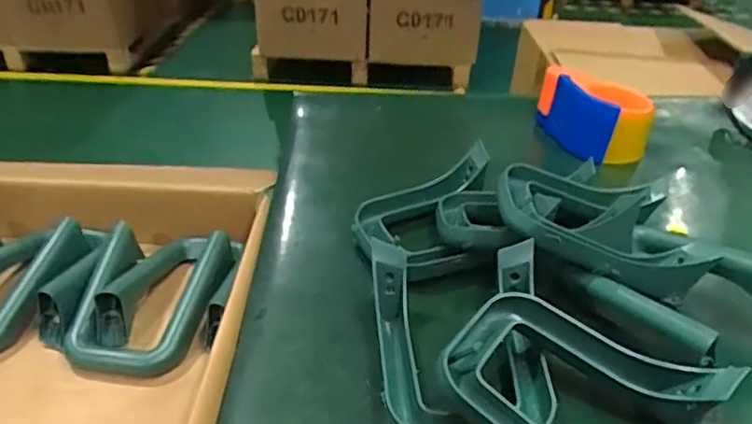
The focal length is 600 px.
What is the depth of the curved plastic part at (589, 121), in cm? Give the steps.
Endpoints: (537, 101), (648, 137)
Real size ≈ 14.3 cm
Apparent size = √((648 − 537)² + (137 − 101)²) = 117 px
Depth = focal length × real size ÷ apparent size = 600 × 14.3 ÷ 117 = 73.3 cm
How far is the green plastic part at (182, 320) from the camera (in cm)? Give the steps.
Endpoints: (215, 231), (138, 377)
Real size ≈ 15.6 cm
Apparent size = √((215 − 138)² + (377 − 231)²) = 165 px
Depth = focal length × real size ÷ apparent size = 600 × 15.6 ÷ 165 = 56.7 cm
